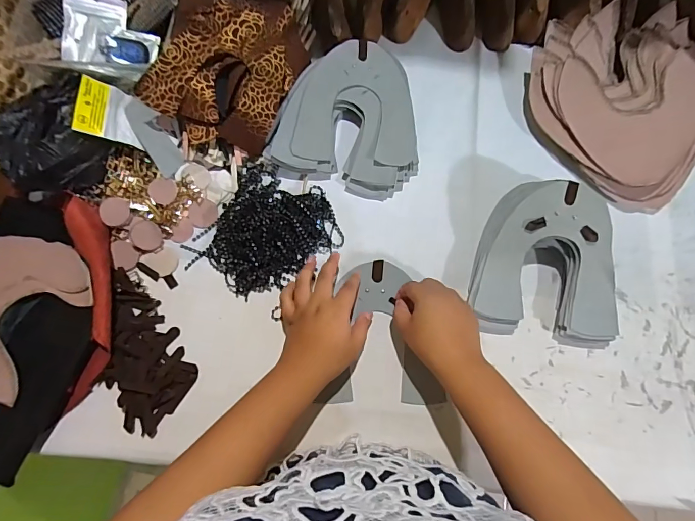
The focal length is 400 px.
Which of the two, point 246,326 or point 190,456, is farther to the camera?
point 246,326

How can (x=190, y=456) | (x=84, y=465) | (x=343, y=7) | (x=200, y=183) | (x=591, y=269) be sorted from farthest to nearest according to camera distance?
(x=84, y=465), (x=343, y=7), (x=200, y=183), (x=591, y=269), (x=190, y=456)

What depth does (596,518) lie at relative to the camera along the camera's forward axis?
28.5 centimetres

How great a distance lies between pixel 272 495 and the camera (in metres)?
0.21

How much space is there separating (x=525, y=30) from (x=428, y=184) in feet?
0.89

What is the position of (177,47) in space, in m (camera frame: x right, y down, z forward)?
(-0.199, -0.249, 0.462)

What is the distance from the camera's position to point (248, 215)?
0.47 meters

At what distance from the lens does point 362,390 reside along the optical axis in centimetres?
44.7

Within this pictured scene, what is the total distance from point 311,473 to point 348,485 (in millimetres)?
24

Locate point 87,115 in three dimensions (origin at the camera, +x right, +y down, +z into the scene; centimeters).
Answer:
(-30.1, -16.8, 45.9)

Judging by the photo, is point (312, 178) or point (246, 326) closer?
point (246, 326)

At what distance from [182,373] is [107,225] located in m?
0.20

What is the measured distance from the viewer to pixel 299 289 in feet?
1.41

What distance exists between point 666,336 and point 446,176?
0.32m

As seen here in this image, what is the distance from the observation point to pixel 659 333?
0.46 meters

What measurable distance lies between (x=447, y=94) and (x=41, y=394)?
0.61 m

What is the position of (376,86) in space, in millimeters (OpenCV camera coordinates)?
(38, -225, 512)

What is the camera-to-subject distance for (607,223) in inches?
17.12

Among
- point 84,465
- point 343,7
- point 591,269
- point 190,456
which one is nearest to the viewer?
point 190,456

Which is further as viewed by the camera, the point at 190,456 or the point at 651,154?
the point at 651,154

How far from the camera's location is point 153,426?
43.1cm

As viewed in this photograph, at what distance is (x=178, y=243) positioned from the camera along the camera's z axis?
49.1 centimetres

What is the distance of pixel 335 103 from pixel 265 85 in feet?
0.30
